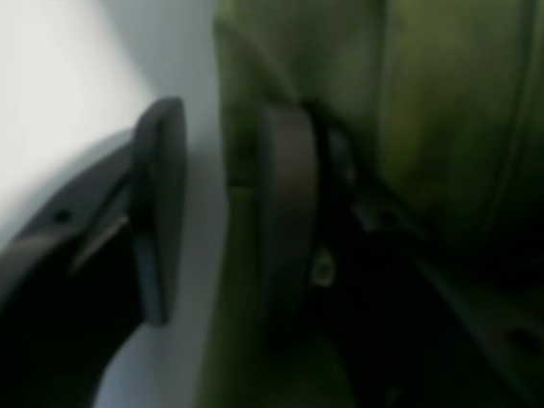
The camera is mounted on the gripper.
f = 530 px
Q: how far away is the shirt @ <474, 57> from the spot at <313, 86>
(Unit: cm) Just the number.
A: 2.8
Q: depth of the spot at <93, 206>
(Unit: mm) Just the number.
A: 81
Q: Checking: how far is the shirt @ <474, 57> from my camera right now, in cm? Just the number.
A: 9.2
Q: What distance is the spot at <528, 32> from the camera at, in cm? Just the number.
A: 9.0
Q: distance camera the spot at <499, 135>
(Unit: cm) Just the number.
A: 9.5
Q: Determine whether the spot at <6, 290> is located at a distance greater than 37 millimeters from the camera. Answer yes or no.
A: Yes
